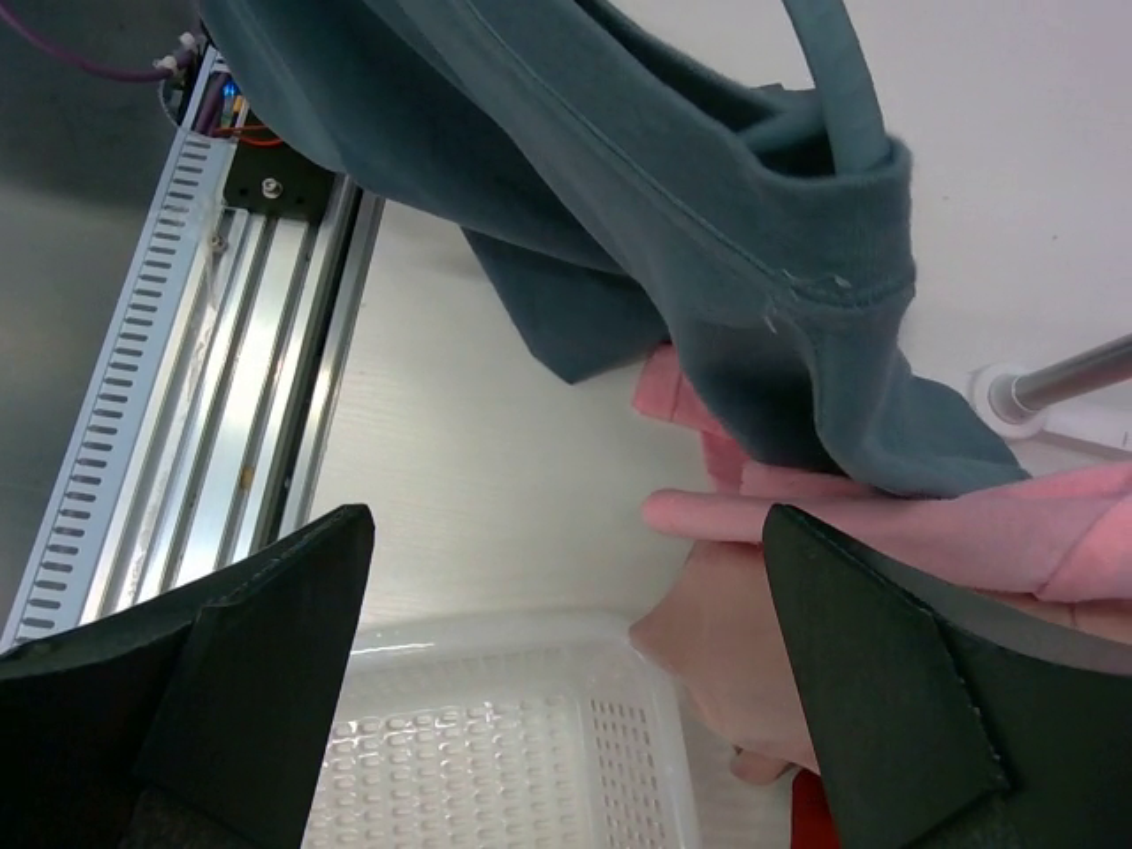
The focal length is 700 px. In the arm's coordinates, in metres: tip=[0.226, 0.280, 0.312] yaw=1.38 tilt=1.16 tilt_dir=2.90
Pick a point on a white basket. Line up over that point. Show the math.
White basket: pixel (504, 733)
Where the gripper would land: (517, 597)
Error right in the picture ≈ -0.007 m
Error up in the picture ≈ -0.079 m
Picture right, in the arm's axes = (cos(yaw), sin(yaw)) = (cos(1.38), sin(1.38)) = (0.190, 0.982)
Picture up, in the arm's axes = (-sin(yaw), cos(yaw)) = (-0.982, 0.190)
Move = error right · picture right + error up · picture up = -0.007 · (0.190, 0.982) + (-0.079) · (-0.982, 0.190) = (0.076, -0.022) m
Goal = tip + move = (0.226, 0.280) + (0.076, -0.022) = (0.302, 0.258) m
Length of the move = √(0.076² + (-0.022)²) = 0.079 m
Already lined up (within 0.02 m)? 0.079 ≥ 0.02, so no
